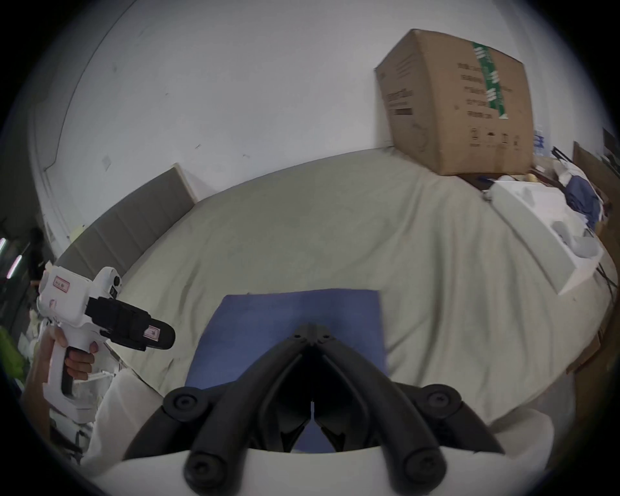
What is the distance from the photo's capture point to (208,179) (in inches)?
47.70

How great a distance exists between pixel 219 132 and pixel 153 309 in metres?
1.156

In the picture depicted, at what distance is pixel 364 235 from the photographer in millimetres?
337

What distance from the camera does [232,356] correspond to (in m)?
0.186

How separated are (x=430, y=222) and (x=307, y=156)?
3.127 ft

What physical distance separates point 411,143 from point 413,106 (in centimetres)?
18.4

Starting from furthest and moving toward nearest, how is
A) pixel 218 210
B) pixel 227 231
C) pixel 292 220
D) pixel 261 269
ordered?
pixel 218 210
pixel 227 231
pixel 292 220
pixel 261 269

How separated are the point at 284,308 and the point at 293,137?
1078mm

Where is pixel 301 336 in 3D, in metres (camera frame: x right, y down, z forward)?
(-0.004, 0.044, 0.086)

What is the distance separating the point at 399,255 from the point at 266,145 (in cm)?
109.7

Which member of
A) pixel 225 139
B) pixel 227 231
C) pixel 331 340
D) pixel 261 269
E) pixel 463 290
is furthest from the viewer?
pixel 225 139

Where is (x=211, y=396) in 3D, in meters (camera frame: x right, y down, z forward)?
(-0.037, 0.055, 0.047)

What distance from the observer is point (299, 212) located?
0.493 m

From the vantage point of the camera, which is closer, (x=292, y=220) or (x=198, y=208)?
(x=292, y=220)

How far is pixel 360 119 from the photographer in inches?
34.66

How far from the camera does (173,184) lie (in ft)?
3.528

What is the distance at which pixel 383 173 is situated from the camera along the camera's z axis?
22.46 inches

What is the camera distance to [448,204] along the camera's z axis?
0.336m

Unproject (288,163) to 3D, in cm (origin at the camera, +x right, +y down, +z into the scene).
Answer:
(-13.9, -54.9, 110.1)

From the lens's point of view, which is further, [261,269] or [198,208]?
[198,208]

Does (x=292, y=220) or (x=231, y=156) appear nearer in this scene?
(x=292, y=220)

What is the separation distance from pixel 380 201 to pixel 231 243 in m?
0.404

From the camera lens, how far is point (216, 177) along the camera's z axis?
1.197 meters
